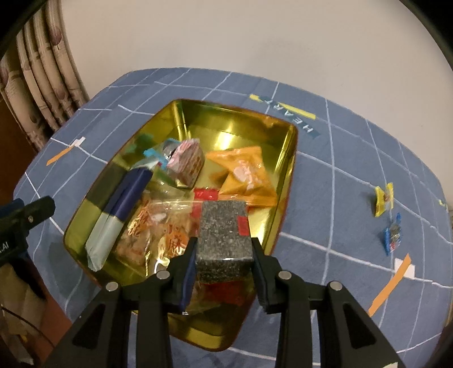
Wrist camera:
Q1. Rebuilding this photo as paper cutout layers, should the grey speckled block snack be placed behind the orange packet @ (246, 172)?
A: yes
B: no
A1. B: no

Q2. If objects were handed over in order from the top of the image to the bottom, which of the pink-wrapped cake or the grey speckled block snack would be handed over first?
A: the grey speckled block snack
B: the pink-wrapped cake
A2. B: the pink-wrapped cake

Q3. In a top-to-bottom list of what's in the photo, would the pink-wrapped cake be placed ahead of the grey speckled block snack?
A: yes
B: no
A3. A: yes

